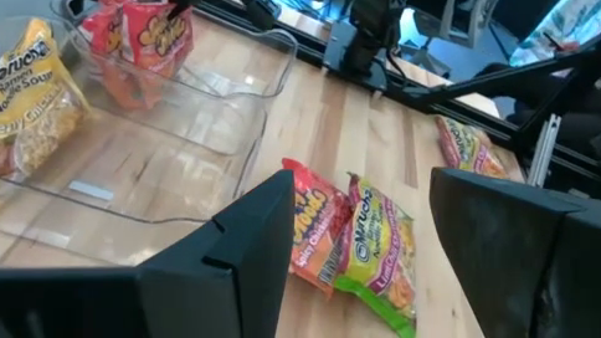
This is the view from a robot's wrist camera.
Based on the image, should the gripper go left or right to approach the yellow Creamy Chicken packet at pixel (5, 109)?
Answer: Left.
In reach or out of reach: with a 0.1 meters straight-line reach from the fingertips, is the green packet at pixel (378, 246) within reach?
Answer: No.
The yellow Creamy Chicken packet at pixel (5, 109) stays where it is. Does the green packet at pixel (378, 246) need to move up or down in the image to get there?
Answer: Up.
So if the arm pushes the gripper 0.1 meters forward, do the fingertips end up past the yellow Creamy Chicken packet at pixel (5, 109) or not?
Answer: No.
